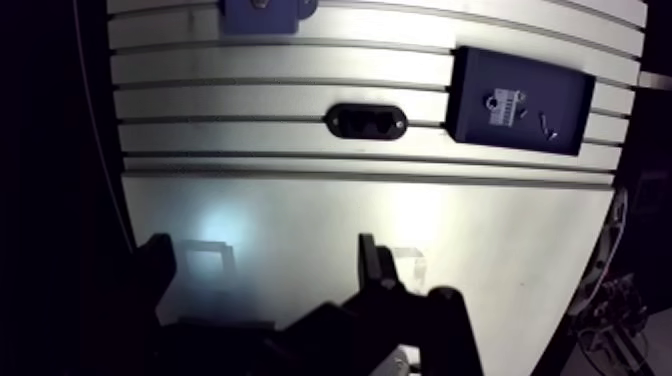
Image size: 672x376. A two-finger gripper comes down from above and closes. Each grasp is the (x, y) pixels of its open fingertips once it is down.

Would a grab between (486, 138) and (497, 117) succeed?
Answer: No

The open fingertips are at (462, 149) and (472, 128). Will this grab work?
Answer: Yes

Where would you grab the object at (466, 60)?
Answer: [[441, 136], [472, 115]]

